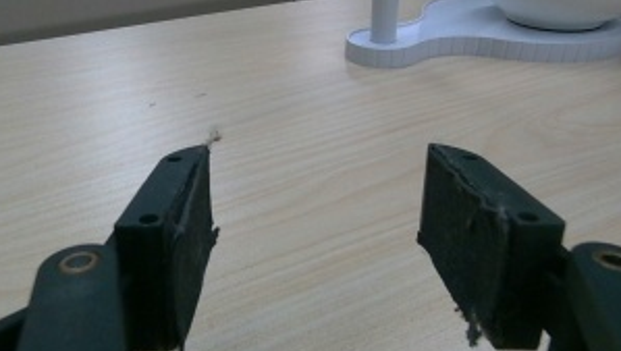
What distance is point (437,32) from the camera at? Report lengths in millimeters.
approx. 392 mm
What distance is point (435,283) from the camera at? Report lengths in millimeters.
approx. 177 mm
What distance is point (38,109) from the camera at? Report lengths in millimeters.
approx. 297 mm
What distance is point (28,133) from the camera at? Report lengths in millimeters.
approx. 267 mm
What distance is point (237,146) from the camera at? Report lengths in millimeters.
approx. 259 mm
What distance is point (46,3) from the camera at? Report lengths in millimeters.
approx. 1253 mm
